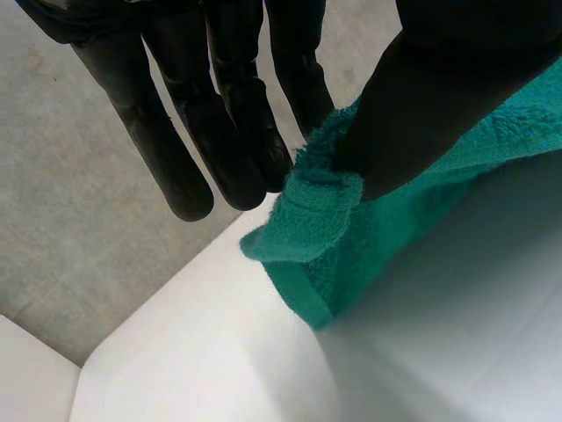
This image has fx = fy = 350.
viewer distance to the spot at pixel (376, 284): 0.314 m.
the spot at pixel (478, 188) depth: 0.328 m.
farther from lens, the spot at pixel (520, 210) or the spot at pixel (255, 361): The spot at pixel (255, 361).
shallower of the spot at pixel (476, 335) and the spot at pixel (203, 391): The spot at pixel (476, 335).
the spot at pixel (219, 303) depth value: 0.465 m.
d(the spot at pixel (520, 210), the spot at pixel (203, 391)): 0.336 m.
